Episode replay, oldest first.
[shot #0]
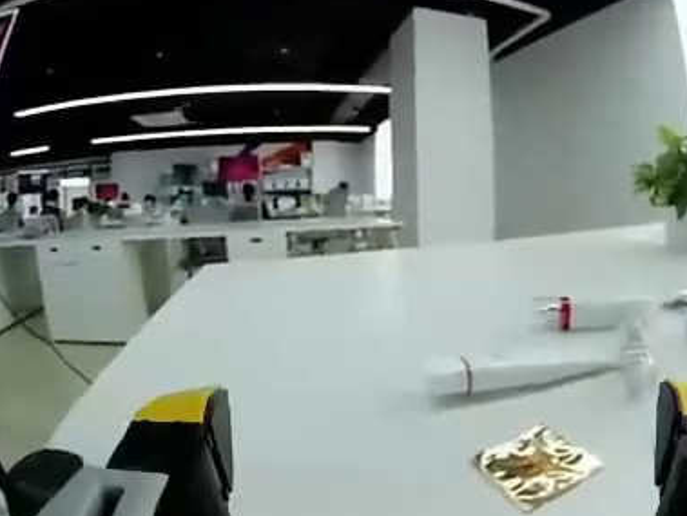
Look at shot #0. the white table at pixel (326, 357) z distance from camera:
43.9 centimeters
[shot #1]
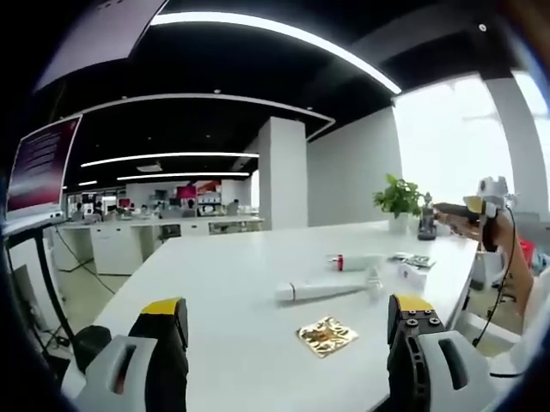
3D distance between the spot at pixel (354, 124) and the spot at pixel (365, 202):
149.6 centimeters
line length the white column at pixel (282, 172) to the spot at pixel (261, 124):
127.1 centimeters
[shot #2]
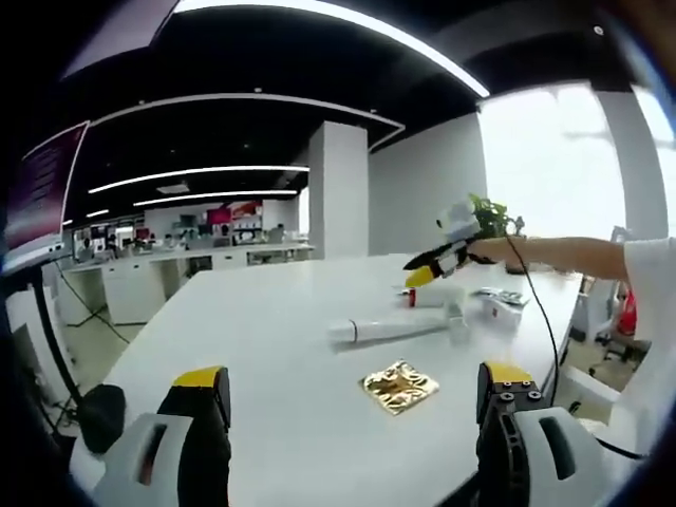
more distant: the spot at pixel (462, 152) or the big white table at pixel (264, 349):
The spot at pixel (462, 152)
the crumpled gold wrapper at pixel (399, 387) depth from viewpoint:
20.7 centimeters
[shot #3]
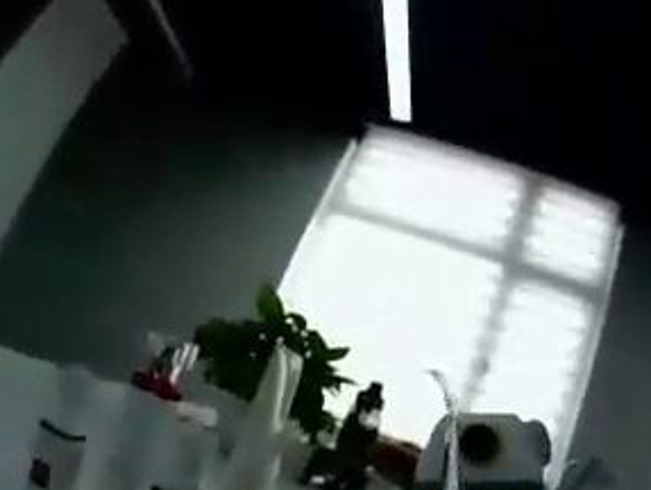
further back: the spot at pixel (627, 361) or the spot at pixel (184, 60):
The spot at pixel (184, 60)
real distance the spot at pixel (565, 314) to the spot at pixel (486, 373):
55.2 centimeters
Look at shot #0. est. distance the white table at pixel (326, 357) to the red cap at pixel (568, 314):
29.8 centimeters
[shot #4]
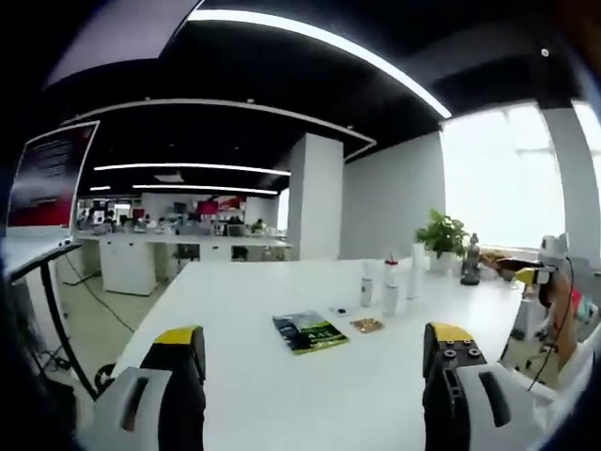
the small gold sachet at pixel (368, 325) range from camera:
41.5 centimeters
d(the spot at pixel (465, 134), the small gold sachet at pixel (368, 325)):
276.5 centimeters
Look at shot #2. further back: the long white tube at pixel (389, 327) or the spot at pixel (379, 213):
The spot at pixel (379, 213)
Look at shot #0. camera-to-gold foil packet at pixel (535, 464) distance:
20.4 centimeters
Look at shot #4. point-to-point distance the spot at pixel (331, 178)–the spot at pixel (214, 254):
207.7 centimeters
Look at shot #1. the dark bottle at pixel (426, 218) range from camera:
77.1 centimeters
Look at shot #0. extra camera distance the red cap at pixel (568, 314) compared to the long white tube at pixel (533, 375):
10.9 centimeters
